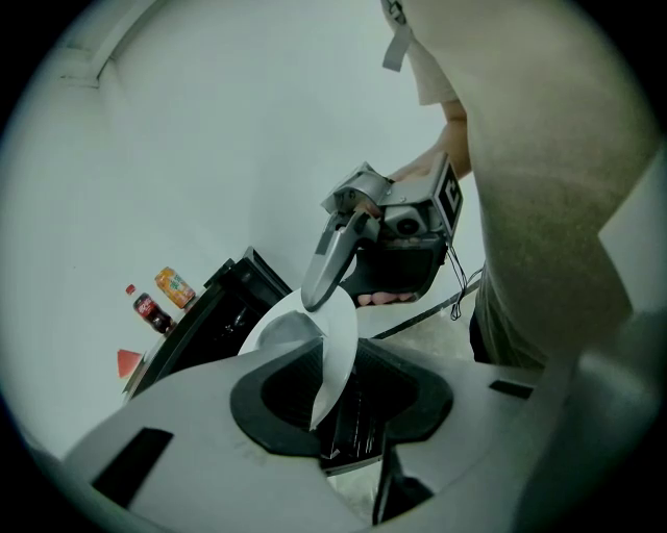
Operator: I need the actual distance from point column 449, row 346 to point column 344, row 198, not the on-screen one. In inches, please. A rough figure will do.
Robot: 41 in
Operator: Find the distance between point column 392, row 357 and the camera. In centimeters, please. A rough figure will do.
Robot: 7 cm
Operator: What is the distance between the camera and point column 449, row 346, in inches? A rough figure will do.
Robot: 30 in
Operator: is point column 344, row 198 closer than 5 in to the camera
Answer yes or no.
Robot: No
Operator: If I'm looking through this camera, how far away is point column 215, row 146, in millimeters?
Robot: 416 mm
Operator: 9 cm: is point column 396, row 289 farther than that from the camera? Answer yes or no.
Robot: Yes
